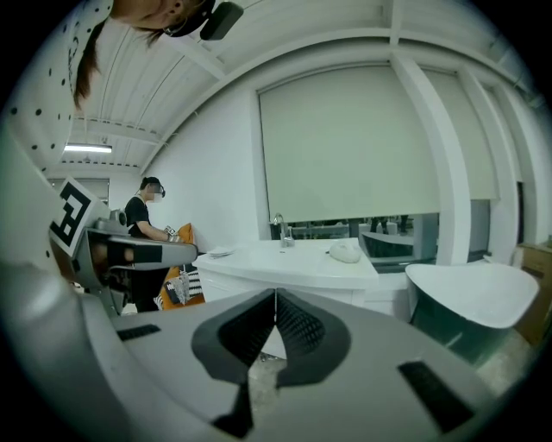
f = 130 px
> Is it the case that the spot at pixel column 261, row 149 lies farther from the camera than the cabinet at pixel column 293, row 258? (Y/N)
Y
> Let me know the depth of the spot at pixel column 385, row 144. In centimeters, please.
approx. 64 cm
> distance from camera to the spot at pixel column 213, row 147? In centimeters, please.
approx. 107 cm
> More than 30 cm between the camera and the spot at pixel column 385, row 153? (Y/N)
Y
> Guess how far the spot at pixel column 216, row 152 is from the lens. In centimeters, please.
approx. 105 cm
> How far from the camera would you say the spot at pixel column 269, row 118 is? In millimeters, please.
approx. 951 mm
